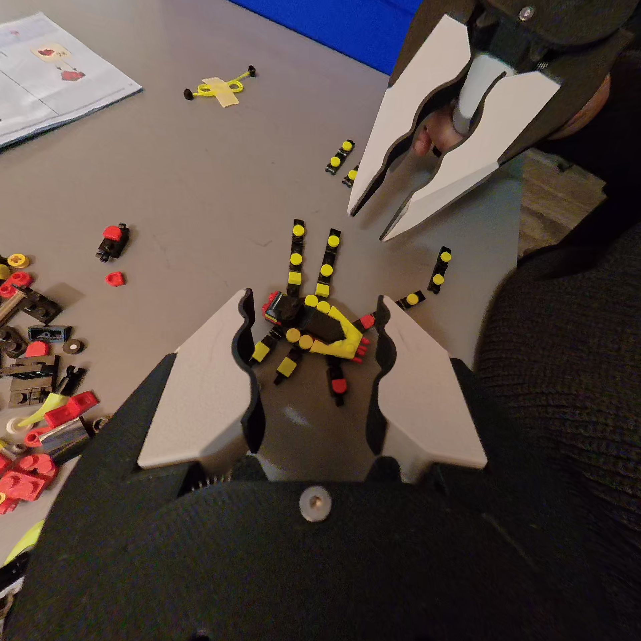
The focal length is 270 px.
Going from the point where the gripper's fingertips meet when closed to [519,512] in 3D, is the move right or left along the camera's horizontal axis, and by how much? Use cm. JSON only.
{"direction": "right", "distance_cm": 3.9}

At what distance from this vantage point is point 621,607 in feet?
0.401

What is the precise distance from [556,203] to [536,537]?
206.1 cm

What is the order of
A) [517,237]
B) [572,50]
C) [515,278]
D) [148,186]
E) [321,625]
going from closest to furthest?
[321,625]
[572,50]
[148,186]
[515,278]
[517,237]

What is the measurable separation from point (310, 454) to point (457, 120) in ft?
0.755

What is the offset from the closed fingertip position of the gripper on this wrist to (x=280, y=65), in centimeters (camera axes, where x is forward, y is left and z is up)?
(10.9, 3.8, 23.3)

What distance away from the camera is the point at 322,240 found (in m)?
0.201

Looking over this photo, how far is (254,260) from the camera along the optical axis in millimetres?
183

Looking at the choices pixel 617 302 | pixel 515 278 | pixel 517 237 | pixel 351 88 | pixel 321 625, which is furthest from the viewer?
pixel 351 88

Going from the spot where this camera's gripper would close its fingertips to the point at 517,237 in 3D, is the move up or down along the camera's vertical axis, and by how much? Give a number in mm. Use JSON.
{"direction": "up", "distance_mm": 63}

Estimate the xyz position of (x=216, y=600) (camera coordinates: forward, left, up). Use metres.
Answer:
(0.040, 0.015, -0.041)

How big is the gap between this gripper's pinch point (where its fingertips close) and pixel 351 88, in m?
0.255

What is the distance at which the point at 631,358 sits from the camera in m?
0.137

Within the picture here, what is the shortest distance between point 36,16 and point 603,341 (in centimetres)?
46.1

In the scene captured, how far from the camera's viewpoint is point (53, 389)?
0.431 ft

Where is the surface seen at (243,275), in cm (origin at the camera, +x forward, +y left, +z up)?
(17.7, 5.1, 2.9)

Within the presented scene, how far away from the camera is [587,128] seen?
21.8cm

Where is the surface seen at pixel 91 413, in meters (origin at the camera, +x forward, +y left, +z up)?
(0.133, 0.113, -0.046)

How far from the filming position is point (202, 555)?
0.044 metres

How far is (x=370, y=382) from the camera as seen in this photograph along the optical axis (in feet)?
0.560

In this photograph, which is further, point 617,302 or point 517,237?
point 517,237

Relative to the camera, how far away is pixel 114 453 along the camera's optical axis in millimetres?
62

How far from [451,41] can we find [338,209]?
10.8 centimetres

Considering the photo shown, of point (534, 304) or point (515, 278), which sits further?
point (515, 278)

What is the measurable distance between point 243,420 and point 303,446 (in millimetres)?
92

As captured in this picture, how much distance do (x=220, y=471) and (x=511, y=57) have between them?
223 millimetres
